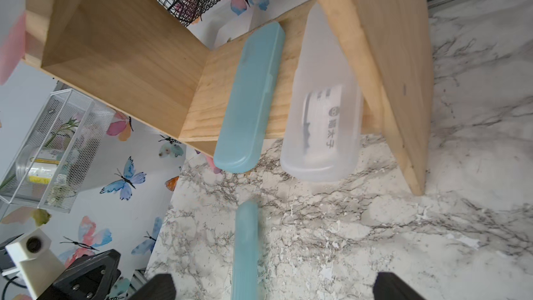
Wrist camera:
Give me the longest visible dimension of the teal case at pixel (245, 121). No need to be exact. Based on the photo, the length of the teal case at pixel (245, 121) is estimated at 9 inches.
